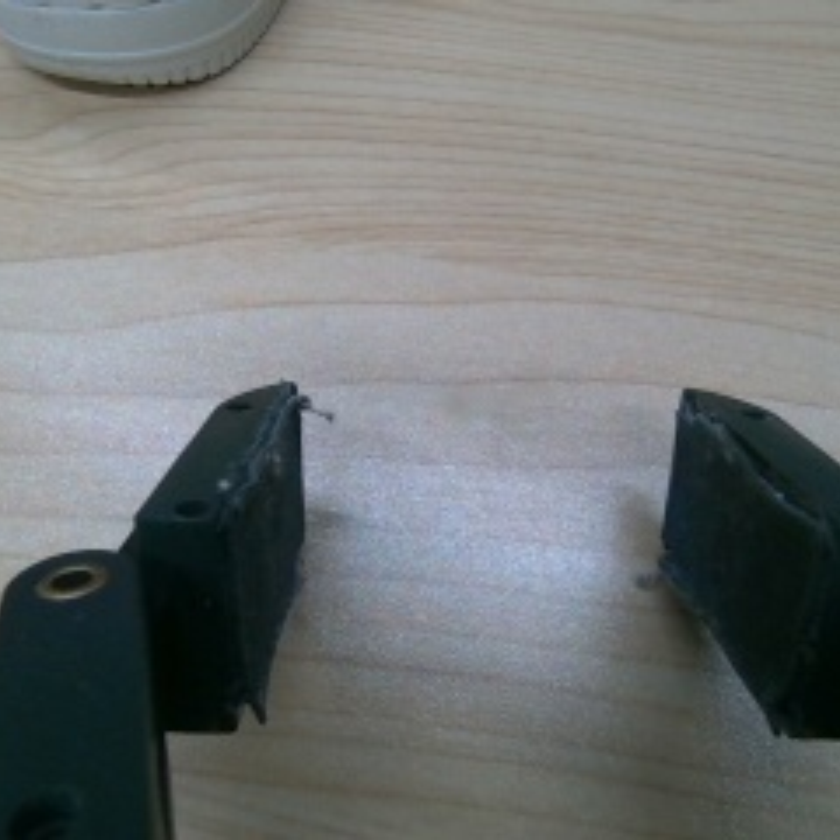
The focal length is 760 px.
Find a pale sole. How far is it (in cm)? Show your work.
Position in the image: (131, 36)
Edges: (8, 43), (253, 43)
Size in pixels = 253 - 8 = 245 px
Actual size: about 4.8 cm
Depth = focal length * actual size / size in pixels = 760 * 4.8 / 245 = 14.9 cm
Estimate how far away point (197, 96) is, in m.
0.155
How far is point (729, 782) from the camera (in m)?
0.094
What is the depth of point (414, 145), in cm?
14.8
